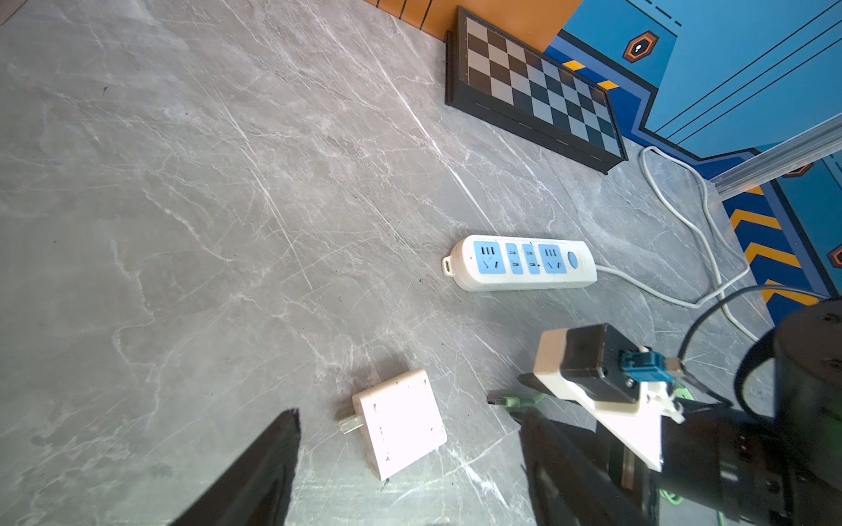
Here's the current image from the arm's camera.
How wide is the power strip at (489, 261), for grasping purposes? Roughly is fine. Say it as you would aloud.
five centimetres

